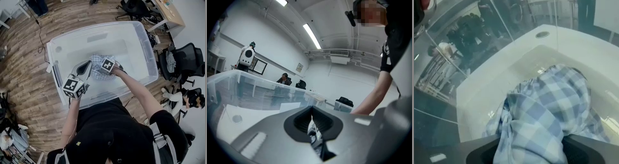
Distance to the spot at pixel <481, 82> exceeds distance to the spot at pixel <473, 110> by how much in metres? approximately 0.071 m
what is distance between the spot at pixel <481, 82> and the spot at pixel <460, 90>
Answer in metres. approximately 0.151 m
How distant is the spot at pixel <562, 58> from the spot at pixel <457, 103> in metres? approximately 0.447 m
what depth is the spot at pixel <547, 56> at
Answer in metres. approximately 0.253 m
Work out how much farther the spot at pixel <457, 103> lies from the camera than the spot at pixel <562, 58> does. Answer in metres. approximately 0.119 m
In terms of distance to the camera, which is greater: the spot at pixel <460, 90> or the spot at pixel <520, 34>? the spot at pixel <520, 34>
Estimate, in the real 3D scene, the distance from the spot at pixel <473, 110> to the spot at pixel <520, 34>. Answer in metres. approximately 0.443 m
